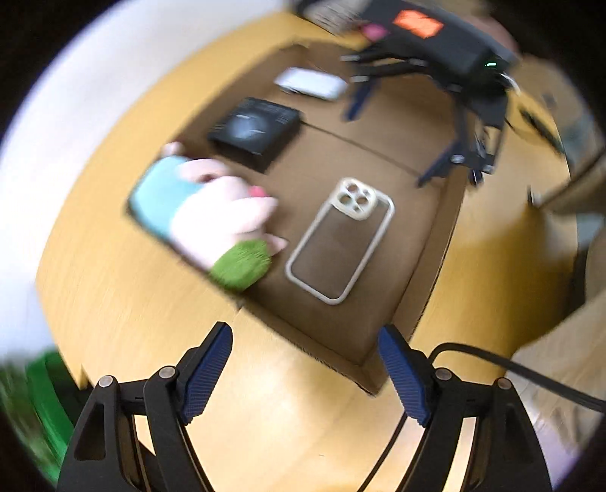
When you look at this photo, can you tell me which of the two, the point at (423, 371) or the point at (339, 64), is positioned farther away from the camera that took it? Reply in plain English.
The point at (339, 64) is further.

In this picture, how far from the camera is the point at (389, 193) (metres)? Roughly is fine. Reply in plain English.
I'd say 0.31 m.

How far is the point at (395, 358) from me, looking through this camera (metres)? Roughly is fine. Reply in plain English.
Around 0.09 m.

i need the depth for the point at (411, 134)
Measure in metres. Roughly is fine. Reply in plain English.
Close to 0.33 m.

